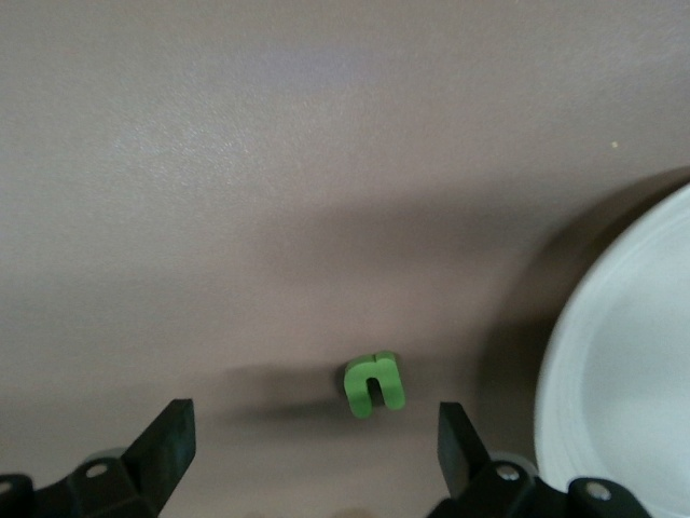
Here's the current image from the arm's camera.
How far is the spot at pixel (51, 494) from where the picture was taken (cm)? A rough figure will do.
about 10cm
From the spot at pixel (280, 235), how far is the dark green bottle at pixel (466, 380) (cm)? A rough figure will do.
The camera can't see the dark green bottle from here.
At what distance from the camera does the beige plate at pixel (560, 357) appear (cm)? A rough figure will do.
about 15cm
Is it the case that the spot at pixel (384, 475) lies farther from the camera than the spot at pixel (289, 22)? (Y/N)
Y
